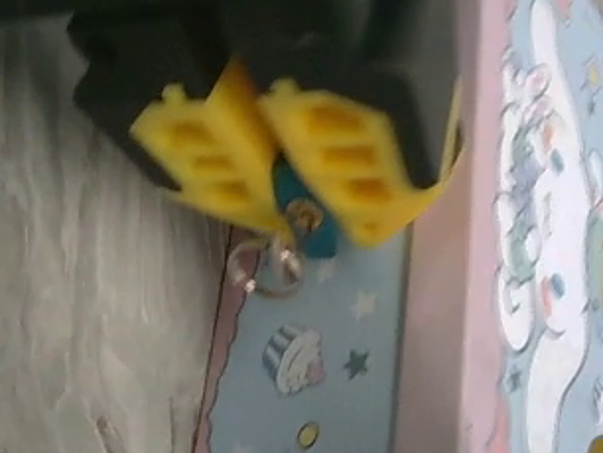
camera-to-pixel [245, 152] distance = 0.137 m
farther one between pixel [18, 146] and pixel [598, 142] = pixel [598, 142]
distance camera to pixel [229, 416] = 0.193 m
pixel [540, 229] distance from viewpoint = 0.189 m
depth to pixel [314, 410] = 0.177 m
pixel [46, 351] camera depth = 0.165 m
